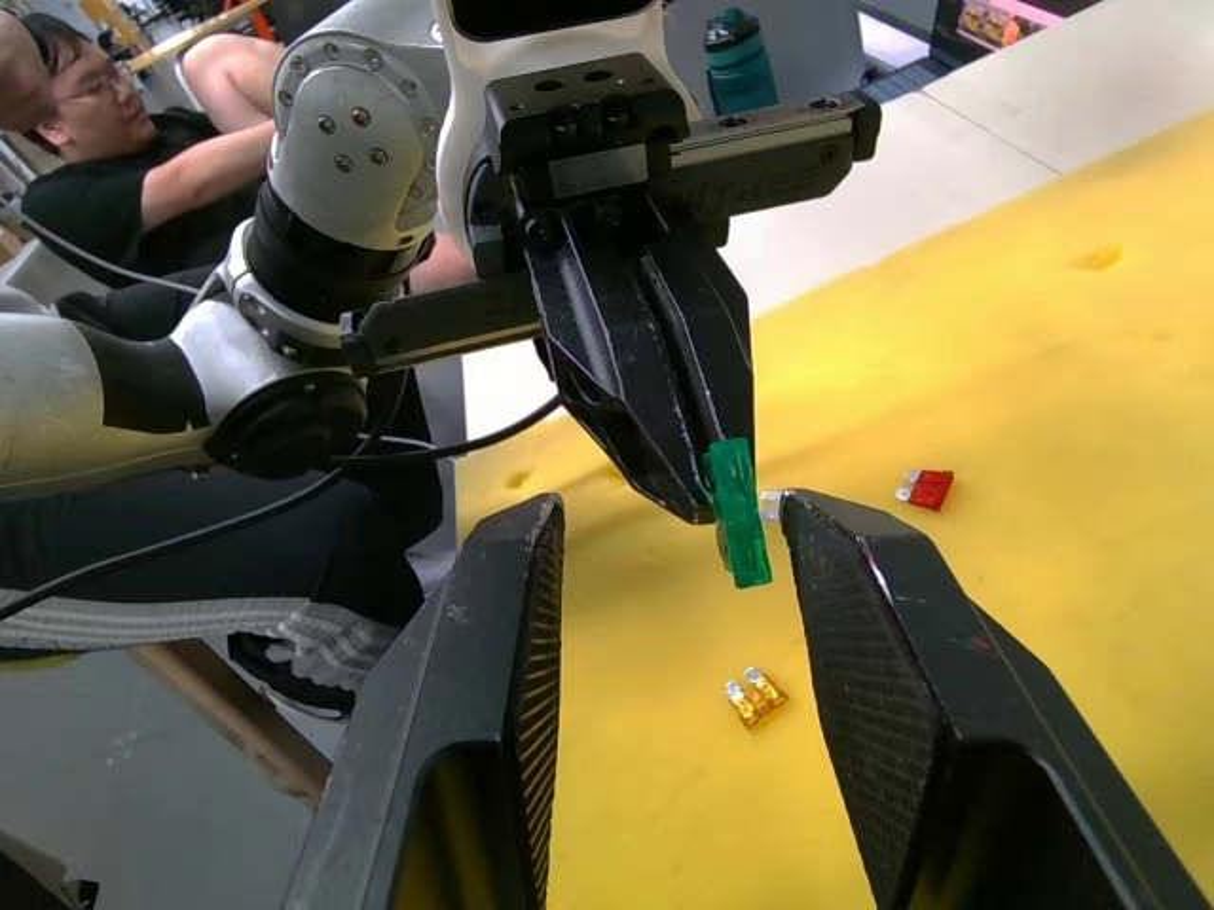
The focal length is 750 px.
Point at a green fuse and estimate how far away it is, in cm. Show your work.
Pixel: (731, 473)
Opposite edges: (723, 440), (749, 587)
Size in pixels = sqrt((749 - 723)^2 + (587 - 440)^2) = 149 px
Actual size: about 2.0 cm
Distance = focal length * actual size / size in pixels = 750 * 2.0 / 149 = 10.1 cm
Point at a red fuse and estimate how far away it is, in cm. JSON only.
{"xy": [930, 488], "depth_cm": 30.0}
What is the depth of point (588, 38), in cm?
15.4
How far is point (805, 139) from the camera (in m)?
0.151
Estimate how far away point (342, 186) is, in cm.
23.3
